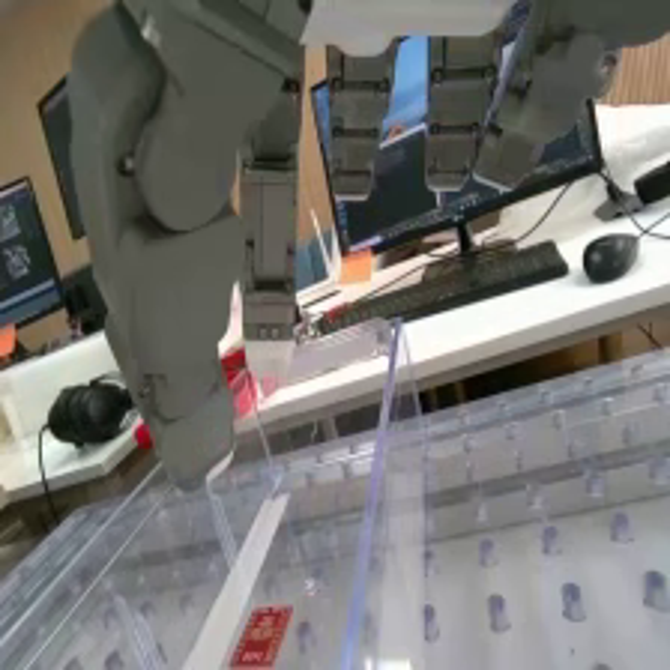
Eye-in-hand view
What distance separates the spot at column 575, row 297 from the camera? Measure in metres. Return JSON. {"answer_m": 0.540}
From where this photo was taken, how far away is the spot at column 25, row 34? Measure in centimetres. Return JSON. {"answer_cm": 277.4}
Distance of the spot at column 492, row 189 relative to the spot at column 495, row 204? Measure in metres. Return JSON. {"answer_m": 0.024}
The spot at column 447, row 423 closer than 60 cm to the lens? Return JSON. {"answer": true}
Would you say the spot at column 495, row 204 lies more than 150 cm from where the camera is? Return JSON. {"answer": false}
